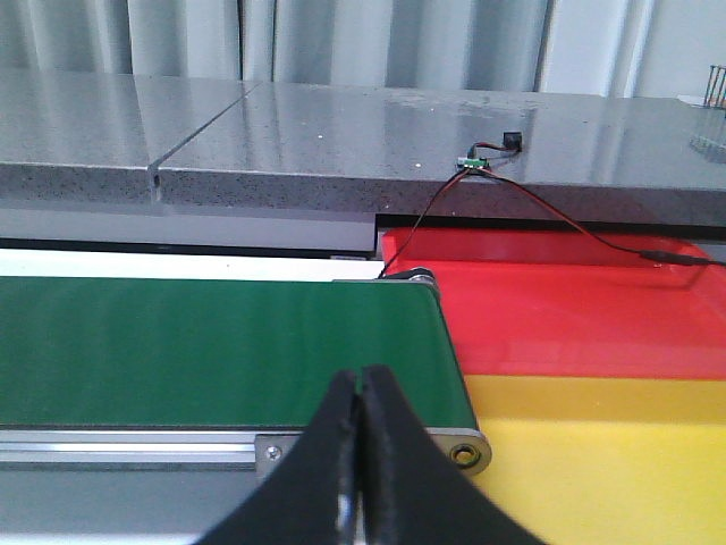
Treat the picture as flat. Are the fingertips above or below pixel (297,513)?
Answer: The fingertips appear above pixel (297,513) in the picture.
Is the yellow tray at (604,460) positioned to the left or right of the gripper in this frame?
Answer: I'd say right.
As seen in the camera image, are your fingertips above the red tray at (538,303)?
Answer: No.
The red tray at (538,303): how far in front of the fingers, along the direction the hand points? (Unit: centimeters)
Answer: 37.6 cm more.
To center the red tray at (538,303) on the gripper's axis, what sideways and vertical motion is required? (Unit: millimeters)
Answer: To center the red tray at (538,303) on the tool axis, the gripper moves 160 mm to the right and 150 mm down.
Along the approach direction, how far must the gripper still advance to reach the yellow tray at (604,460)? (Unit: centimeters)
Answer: 18.6 cm in the pointing direction.
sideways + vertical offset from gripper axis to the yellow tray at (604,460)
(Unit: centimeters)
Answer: Move the gripper 14.7 cm to the right and 16.7 cm down.
